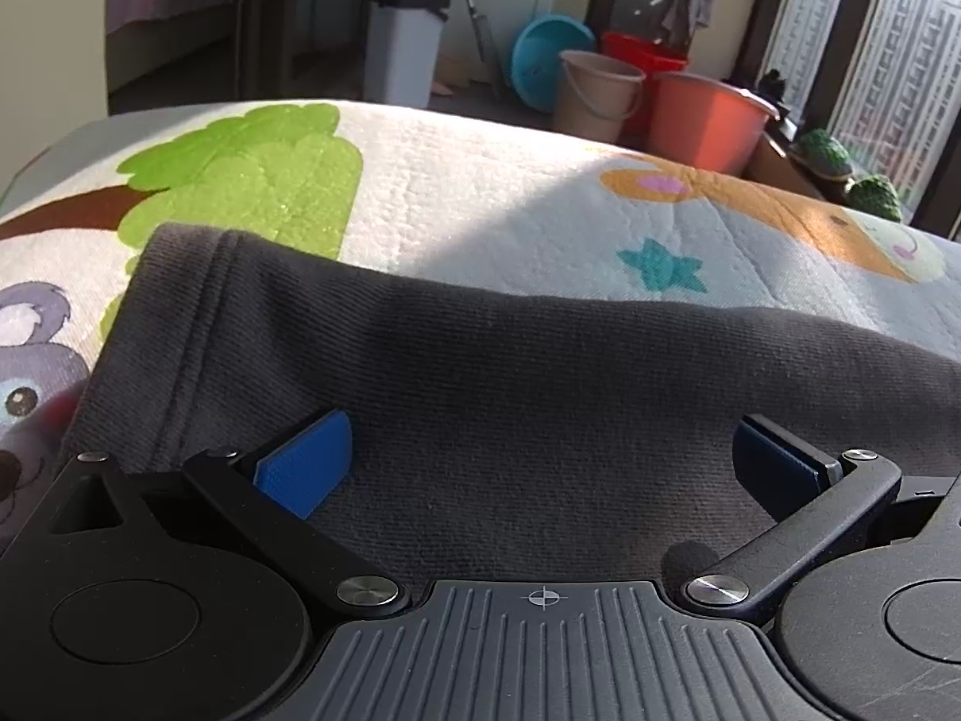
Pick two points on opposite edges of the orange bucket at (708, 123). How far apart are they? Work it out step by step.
Real span ≈ 33.4 cm
Opposite edges: (655, 108), (759, 140)
Span in the image = √((759 − 655)² + (140 − 108)²) = 109 px
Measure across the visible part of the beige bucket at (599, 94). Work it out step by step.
Real span ≈ 25.1 cm
Opposite edges: (559, 87), (635, 107)
Span in the image = √((635 − 559)² + (107 − 87)²) = 79 px
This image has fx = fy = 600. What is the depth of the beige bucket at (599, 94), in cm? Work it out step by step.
Depth = focal length × real span ÷ span in the image = 600 × 25.1 ÷ 79 = 190.6 cm
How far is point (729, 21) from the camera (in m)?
2.114
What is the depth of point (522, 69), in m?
1.990
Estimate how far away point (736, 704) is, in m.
0.043
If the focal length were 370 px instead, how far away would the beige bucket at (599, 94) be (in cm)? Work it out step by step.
Depth = focal length × real span ÷ span in the image = 370 × 25.1 ÷ 79 = 117.6 cm
